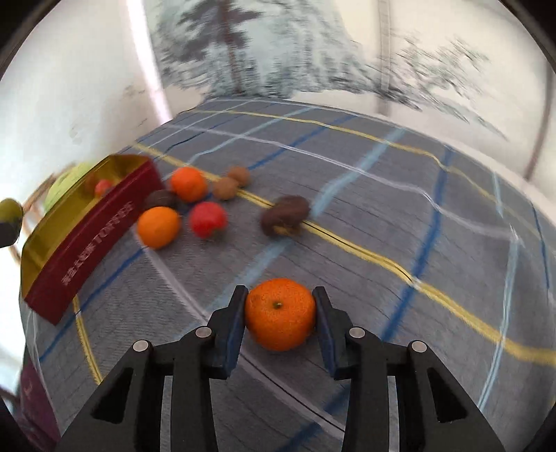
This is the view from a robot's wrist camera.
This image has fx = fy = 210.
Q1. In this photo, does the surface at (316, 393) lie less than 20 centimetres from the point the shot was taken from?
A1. Yes.

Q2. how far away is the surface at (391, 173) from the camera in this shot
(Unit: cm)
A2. 22.1

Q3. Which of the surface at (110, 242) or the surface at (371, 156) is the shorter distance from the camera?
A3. surface at (110, 242)

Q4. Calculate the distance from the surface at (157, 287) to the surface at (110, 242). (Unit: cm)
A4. 9.8

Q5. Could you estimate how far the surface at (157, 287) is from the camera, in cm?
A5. 15.0

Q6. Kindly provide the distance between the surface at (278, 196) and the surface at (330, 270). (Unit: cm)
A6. 9.5

